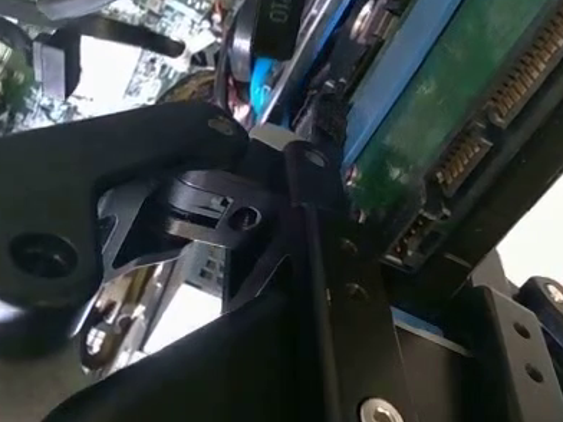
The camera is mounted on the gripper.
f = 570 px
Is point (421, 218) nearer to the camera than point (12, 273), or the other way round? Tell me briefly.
From the camera's viewpoint, the closer of point (12, 273) and point (421, 218) is point (12, 273).
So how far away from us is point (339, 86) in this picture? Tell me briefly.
Measured from the camera, point (339, 86) is 155mm away.
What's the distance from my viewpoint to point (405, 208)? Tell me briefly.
The estimated depth of point (405, 208) from the camera is 105mm.
